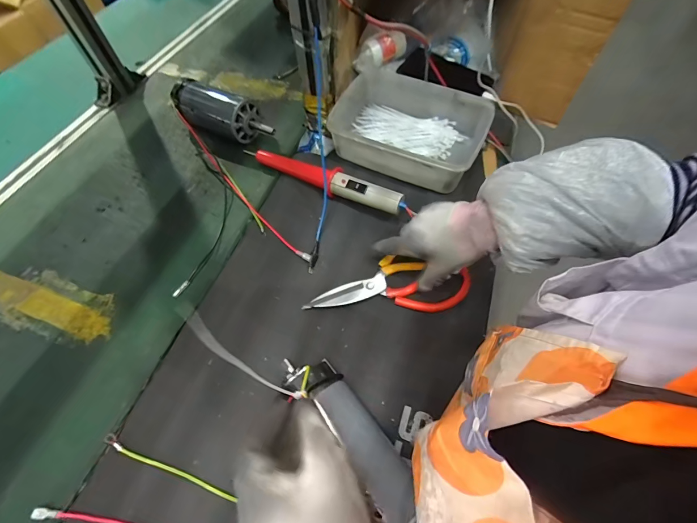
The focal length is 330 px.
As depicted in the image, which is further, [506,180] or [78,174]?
[78,174]

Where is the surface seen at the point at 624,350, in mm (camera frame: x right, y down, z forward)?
(160, 51, 190)

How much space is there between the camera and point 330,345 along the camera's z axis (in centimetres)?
38.7

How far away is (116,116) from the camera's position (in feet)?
2.033

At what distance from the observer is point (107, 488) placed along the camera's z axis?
0.314 m

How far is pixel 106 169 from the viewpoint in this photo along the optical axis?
554mm

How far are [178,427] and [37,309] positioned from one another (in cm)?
26.3

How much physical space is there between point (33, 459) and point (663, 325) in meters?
0.550

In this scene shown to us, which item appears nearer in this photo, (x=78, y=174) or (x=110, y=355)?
(x=110, y=355)

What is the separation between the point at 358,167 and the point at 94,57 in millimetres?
520

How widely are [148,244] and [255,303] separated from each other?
0.192 meters

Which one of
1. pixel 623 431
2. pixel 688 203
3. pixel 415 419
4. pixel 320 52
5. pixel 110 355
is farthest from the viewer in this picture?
pixel 320 52

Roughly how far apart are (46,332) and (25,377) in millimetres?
54

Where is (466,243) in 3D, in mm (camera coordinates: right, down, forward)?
(116, -18, 324)

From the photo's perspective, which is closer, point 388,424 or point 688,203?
point 688,203

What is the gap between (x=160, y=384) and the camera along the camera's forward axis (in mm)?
361

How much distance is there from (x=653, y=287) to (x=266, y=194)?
46.9 cm

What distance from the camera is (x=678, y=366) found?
166 mm

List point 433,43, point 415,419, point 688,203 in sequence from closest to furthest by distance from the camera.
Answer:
1. point 688,203
2. point 415,419
3. point 433,43

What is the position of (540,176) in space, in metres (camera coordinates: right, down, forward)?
(0.172, -0.076, 0.295)

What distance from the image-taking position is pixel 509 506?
6.41 inches

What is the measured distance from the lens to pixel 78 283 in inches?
17.37

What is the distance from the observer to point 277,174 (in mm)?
514
